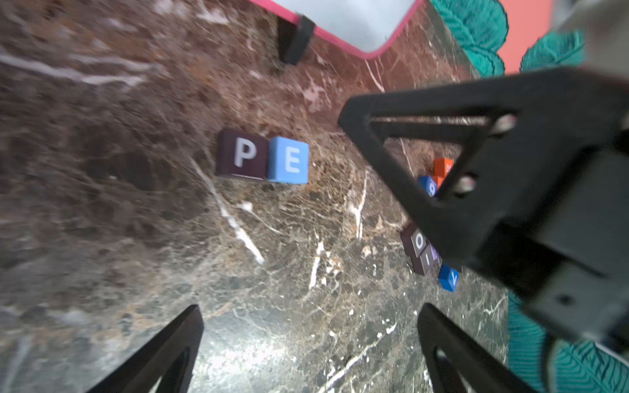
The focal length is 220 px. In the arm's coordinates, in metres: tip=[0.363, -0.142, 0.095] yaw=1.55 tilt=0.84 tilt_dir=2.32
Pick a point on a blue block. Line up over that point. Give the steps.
Blue block: at (287, 150)
Spot straight below the gripper: (239, 274)
Offset right in the image ≈ 0.027 m
Offset up in the image ≈ 0.084 m
Image right, in the arm's axes = (cos(yaw), sin(yaw)) = (cos(1.55), sin(1.55)) = (0.021, 1.000)
Image up, in the arm's axes = (-sin(yaw), cos(yaw)) = (-1.000, 0.021)
Move = offset right × image right + offset up × image up = 0.027 × (0.021, 1.000) + 0.084 × (-1.000, 0.021) = (-0.083, 0.029) m
Target = tip + move = (0.363, -0.142) + (-0.083, 0.029) = (0.280, -0.113) m
Length of the move = √((-0.083)² + 0.029²) = 0.088 m
Already lined up (within 0.02 m)? 0.088 ≥ 0.02, so no
